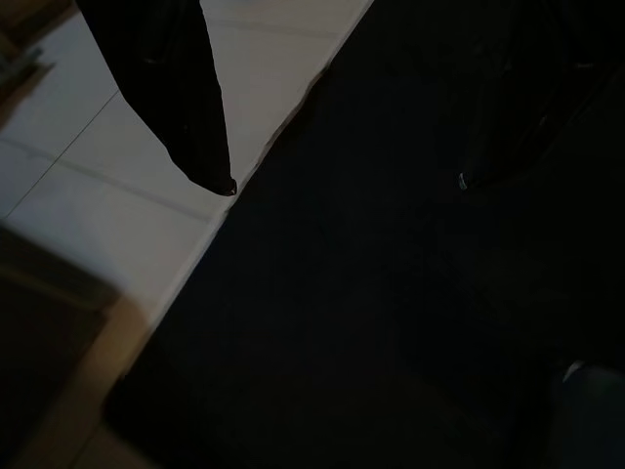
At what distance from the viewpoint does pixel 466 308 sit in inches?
17.27

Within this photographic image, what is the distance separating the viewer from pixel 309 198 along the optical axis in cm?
56.4

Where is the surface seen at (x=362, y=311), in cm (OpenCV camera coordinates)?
(6.0, 8.3, 46.2)

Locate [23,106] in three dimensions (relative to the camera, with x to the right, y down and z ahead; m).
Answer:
(-0.673, -0.316, 0.890)

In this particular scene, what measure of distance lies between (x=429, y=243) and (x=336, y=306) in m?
0.14

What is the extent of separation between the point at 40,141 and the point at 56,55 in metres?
0.26

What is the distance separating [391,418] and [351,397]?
4.7 cm

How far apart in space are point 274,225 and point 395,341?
236mm

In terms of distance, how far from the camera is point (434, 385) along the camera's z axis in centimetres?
40.5

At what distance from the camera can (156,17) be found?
0.06 m

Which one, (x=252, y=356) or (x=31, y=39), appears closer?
(x=252, y=356)

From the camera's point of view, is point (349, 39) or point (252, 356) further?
point (349, 39)

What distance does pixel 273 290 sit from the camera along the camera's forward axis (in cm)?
50.5

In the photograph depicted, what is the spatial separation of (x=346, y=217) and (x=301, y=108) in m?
0.26

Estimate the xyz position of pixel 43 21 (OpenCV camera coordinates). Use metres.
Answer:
(-0.698, -0.568, 0.990)

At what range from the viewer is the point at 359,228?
1.689ft

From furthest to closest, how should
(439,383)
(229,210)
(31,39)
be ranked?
(31,39)
(229,210)
(439,383)

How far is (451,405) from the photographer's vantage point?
1.277ft

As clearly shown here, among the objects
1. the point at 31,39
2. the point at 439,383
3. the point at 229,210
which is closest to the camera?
the point at 439,383

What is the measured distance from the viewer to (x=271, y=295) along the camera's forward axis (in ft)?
1.65

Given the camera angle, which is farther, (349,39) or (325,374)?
(349,39)

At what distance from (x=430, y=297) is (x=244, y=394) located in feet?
0.80

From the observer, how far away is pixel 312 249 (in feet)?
1.70
